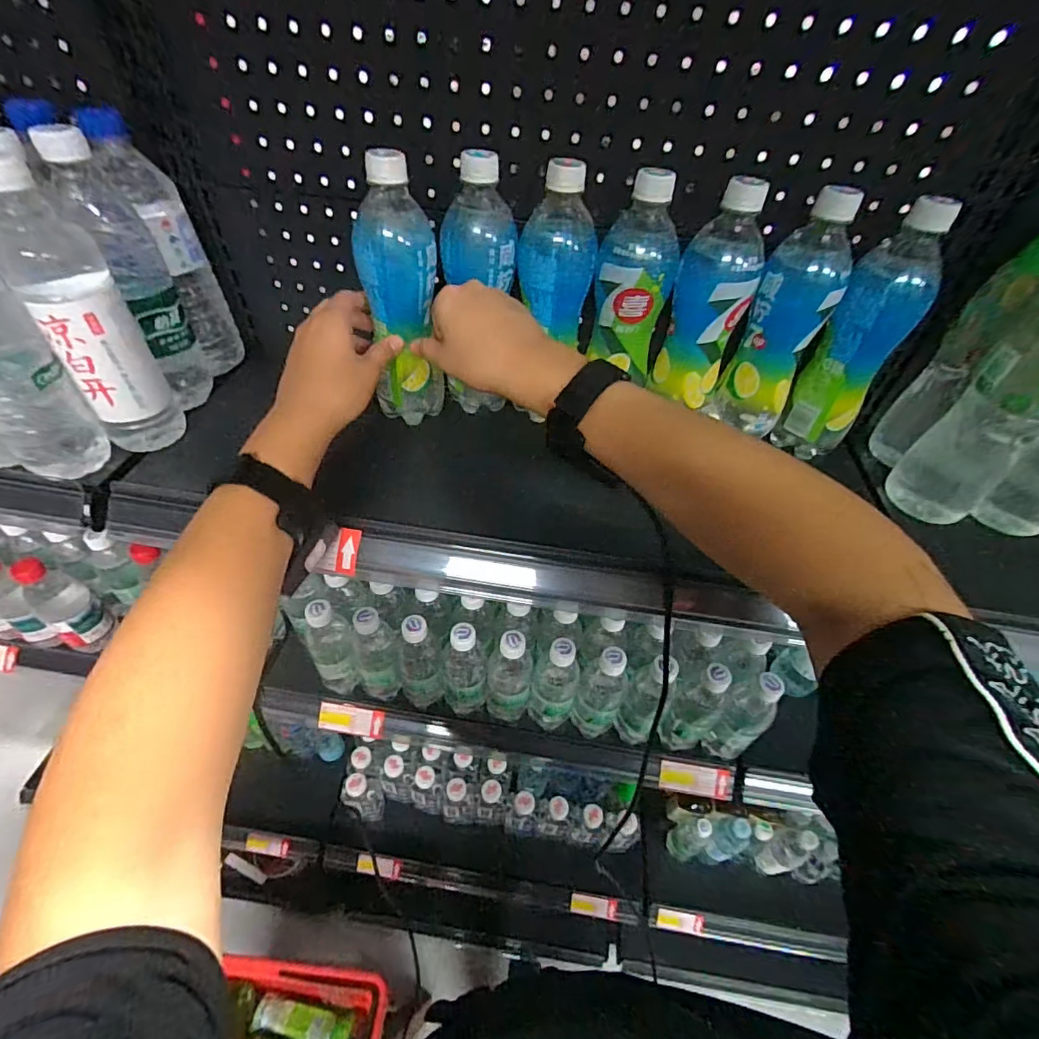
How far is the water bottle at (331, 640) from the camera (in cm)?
65.6
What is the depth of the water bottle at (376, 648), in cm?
65.4
